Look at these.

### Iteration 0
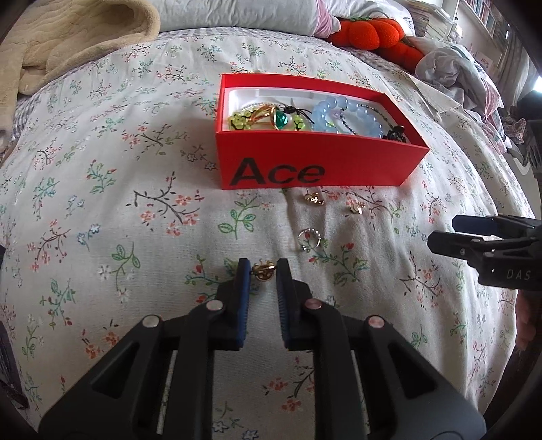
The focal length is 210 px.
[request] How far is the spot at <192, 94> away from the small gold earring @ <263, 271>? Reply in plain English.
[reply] Looks like 247 millimeters.
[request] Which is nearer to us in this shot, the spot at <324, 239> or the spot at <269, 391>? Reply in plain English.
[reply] The spot at <269, 391>, I think.

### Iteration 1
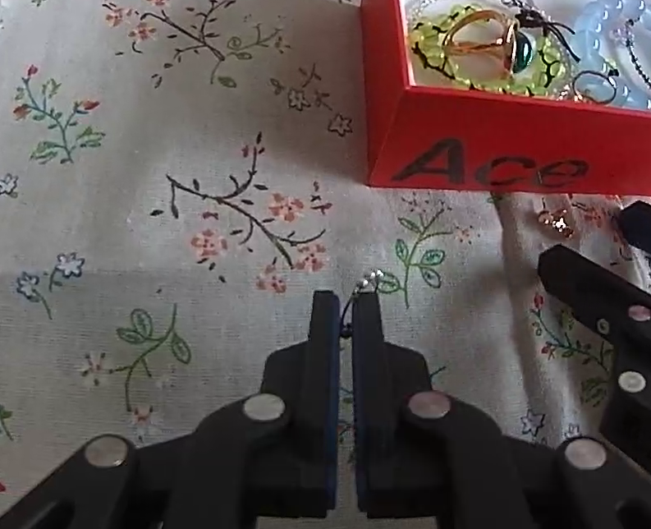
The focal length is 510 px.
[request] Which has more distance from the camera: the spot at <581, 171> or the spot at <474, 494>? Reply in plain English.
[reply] The spot at <581, 171>, it's more distant.
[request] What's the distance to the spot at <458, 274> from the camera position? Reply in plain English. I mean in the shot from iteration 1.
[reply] The camera is 166 millimeters from the spot at <458, 274>.
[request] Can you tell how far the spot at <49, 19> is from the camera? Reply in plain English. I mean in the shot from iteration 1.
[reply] Depth: 174 millimeters.
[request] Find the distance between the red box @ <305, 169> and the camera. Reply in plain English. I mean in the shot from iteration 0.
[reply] Maybe 150 millimeters.
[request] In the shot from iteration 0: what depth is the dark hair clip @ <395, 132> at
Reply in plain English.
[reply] I'd say 144 millimeters.
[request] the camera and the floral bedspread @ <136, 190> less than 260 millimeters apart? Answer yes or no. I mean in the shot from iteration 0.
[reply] yes
